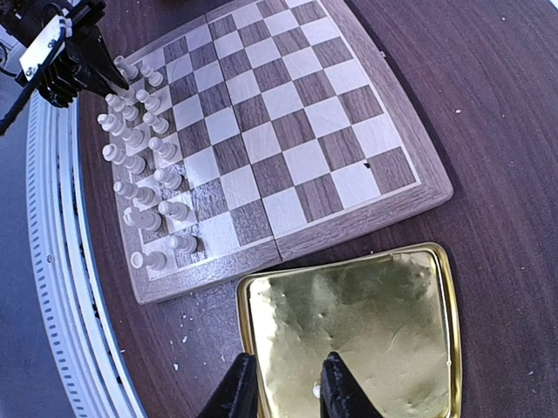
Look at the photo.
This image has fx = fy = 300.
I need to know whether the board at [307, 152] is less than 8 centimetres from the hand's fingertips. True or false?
false

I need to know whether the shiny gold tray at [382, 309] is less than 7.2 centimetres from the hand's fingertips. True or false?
false

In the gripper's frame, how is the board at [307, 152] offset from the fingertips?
right 1.7 centimetres, up 3.3 centimetres, forward 16.6 centimetres

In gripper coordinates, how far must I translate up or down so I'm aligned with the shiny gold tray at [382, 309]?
down 7.9 centimetres

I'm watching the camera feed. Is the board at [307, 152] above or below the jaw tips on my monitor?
above

